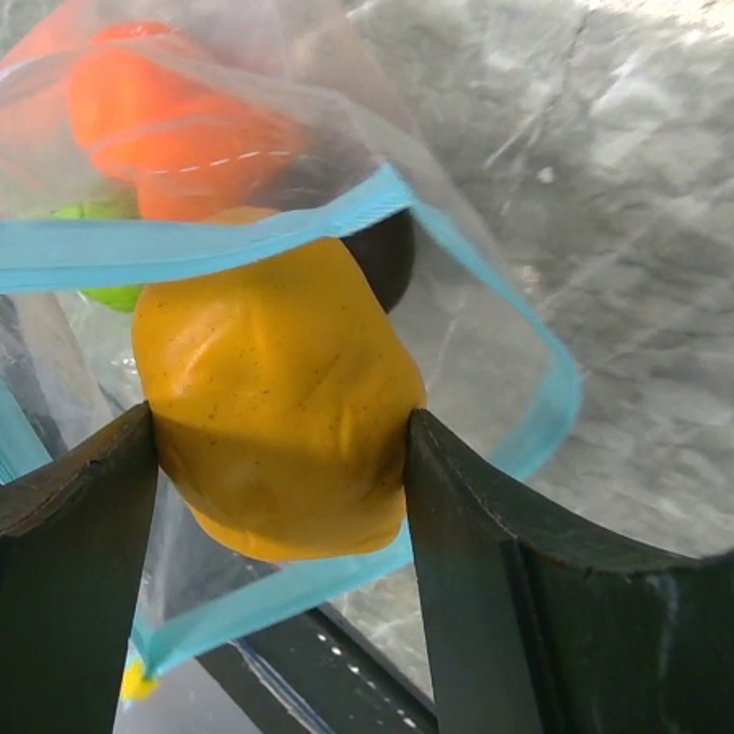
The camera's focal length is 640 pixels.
**Figure out the distance from the fingertips to the yellow-brown fruit at pixel [275, 411]. Tell me briefly.**
approx 0.025 m

**Euclidean distance, fingertips → the zipper at pixel [146, 249]? Tell me briefly.**
0.059 m from the fingertips.

